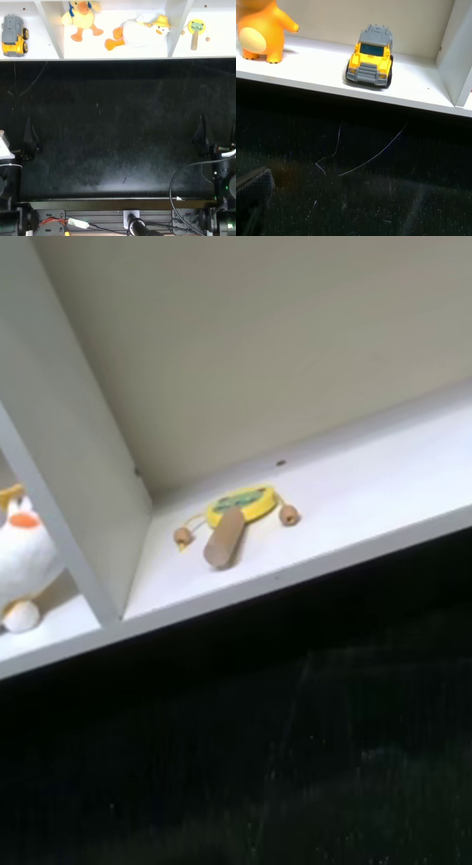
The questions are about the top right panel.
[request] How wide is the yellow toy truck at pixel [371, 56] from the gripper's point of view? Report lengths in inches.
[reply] 2.1
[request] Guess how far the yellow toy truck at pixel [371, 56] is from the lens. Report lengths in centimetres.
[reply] 28.5
